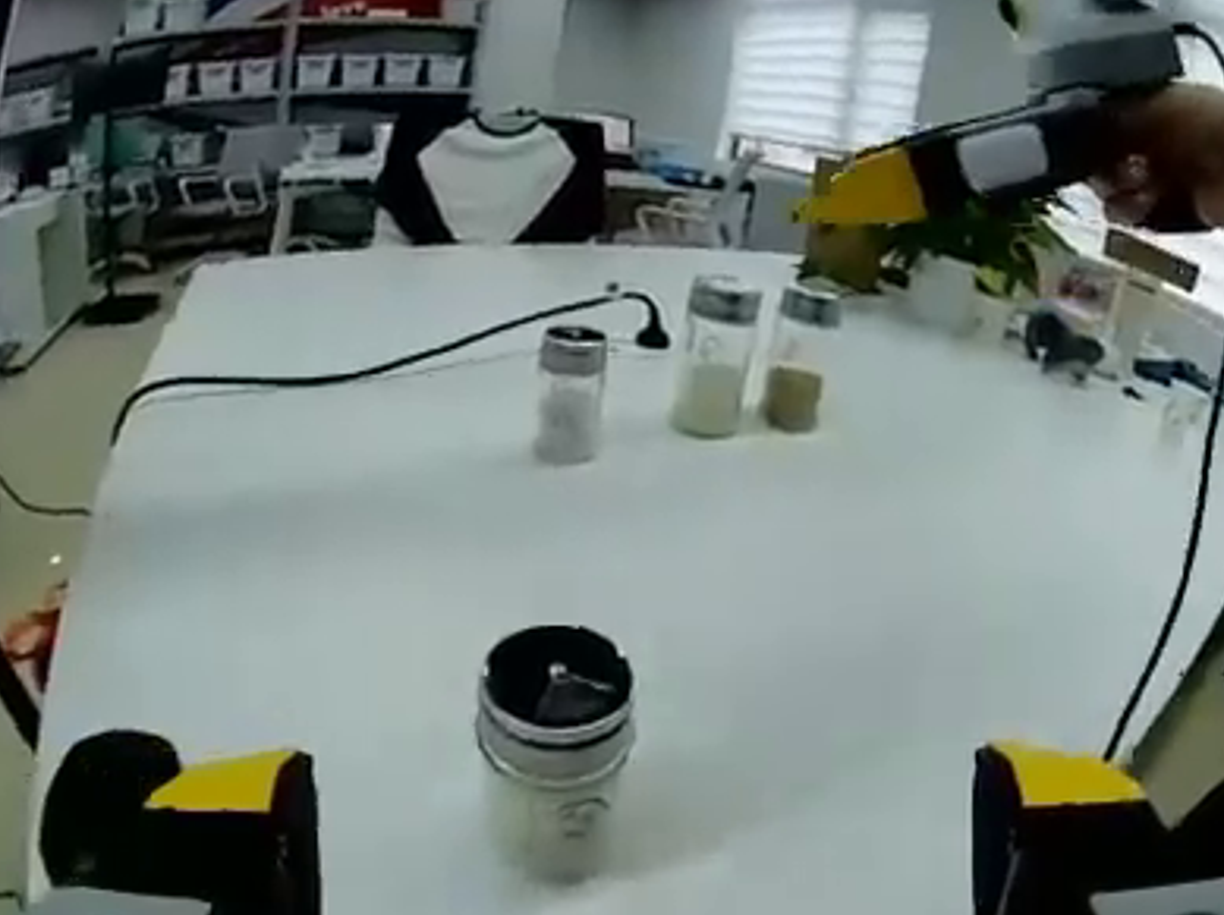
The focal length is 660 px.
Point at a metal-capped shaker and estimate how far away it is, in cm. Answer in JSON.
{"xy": [571, 391], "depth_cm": 43.9}
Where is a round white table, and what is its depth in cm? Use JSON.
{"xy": [882, 602], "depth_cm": 37.1}
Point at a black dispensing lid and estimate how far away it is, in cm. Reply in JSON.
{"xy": [558, 746], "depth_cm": 16.1}
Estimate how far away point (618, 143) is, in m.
3.335
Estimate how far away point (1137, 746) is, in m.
0.275
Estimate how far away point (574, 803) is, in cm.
17.4
